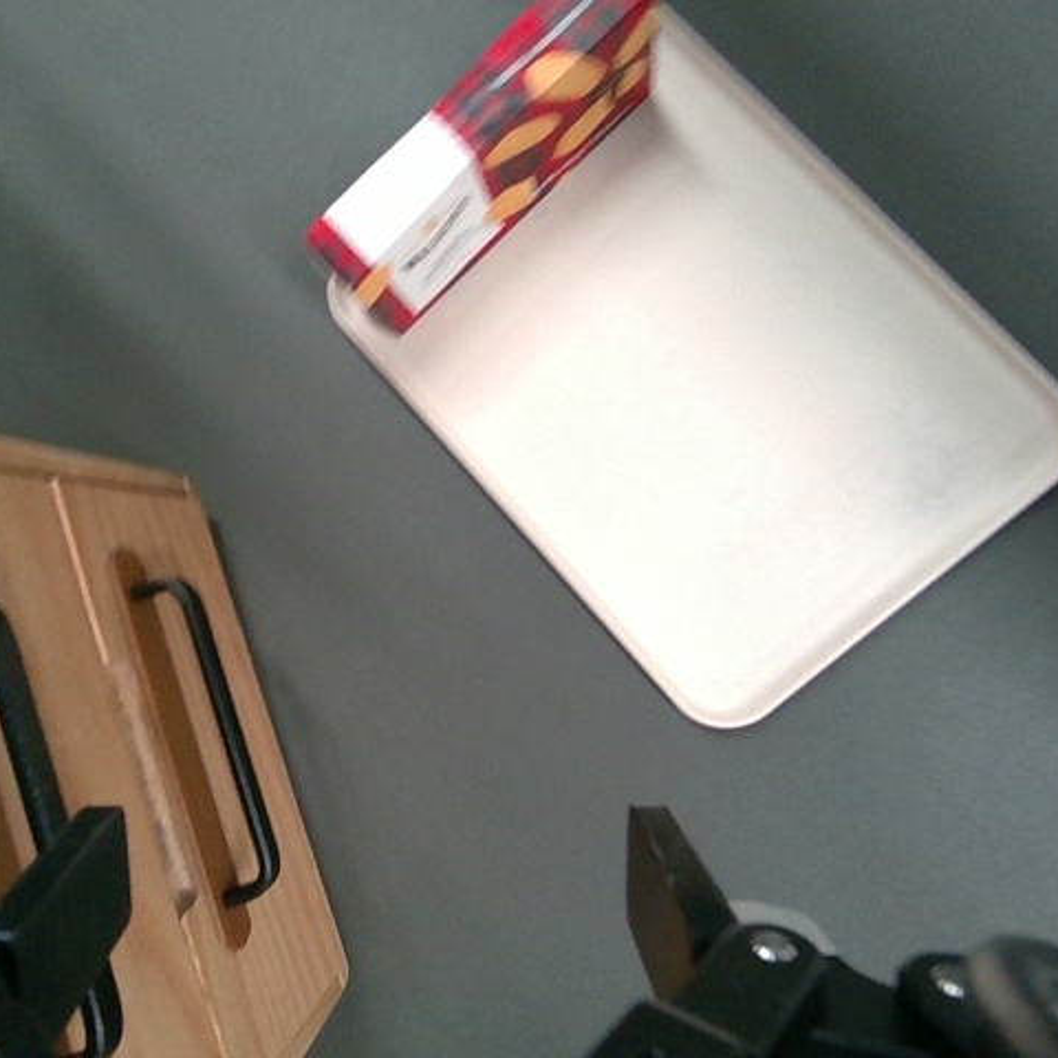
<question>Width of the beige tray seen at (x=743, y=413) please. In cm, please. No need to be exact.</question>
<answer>Close to 32 centimetres.</answer>
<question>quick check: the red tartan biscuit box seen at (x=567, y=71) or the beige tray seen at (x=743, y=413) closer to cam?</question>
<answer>The red tartan biscuit box, it seems.</answer>
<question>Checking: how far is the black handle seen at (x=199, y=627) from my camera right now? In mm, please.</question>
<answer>Around 434 millimetres.</answer>
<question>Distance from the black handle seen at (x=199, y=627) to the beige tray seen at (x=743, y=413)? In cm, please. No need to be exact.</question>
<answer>Just about 33 centimetres.</answer>
